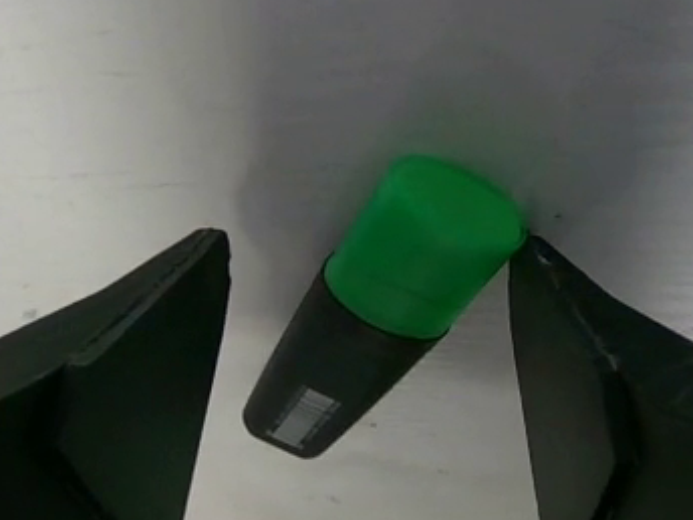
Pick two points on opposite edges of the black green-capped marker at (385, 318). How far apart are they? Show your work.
Real size ~ 2.5 cm
Edges: (320, 274), (429, 347)
Apparent size = sqrt((429 - 320)**2 + (347 - 274)**2) = 131 px
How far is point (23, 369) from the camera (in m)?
0.08
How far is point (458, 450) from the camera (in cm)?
20.6
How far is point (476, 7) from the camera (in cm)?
11.8
